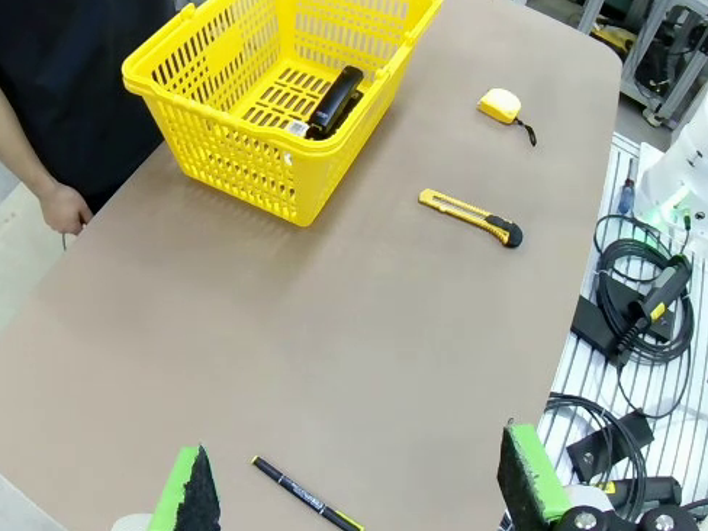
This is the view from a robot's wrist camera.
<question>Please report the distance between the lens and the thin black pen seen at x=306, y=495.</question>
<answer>0.478 metres.</answer>
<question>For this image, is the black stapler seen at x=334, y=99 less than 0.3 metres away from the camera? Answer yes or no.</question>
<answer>No.</answer>
